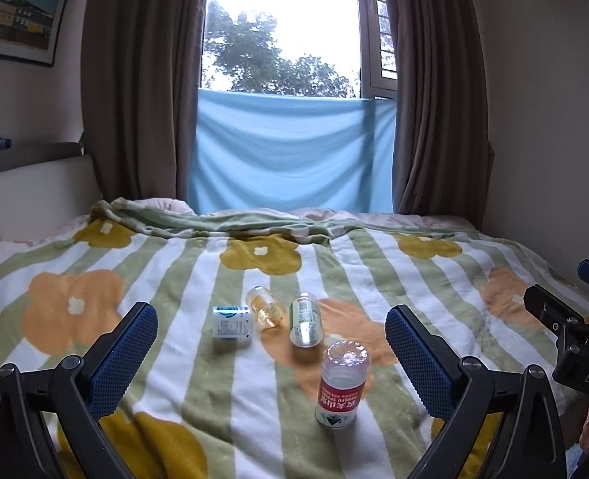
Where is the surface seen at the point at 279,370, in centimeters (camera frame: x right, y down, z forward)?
(-2.3, 22.1, 42.2)

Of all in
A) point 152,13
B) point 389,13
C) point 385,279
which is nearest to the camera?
point 385,279

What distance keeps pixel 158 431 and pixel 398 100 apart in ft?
4.89

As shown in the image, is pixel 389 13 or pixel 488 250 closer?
pixel 488 250

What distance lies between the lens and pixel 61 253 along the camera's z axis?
0.56m

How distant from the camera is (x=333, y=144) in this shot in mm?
1334

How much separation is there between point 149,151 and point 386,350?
1137mm

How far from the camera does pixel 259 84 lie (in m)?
1.21

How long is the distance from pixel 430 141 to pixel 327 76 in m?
0.62

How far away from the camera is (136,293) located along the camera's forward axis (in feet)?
1.84

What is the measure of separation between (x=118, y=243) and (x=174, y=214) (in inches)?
9.64

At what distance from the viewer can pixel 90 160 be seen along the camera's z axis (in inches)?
38.54

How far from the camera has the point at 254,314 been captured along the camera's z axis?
1.735 ft

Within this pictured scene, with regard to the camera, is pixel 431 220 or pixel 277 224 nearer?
pixel 277 224

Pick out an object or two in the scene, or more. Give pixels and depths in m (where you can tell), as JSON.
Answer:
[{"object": "green label", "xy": [305, 325], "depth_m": 0.469}, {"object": "cup", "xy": [343, 388], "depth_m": 0.291}, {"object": "blue label", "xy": [232, 327], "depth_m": 0.470}, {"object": "yellowish glass", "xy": [266, 308]}, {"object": "headboard cushion", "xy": [34, 196]}]

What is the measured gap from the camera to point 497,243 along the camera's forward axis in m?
0.81

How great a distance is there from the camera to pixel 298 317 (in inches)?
19.26

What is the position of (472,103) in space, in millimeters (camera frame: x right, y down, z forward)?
(995, -721, 1121)
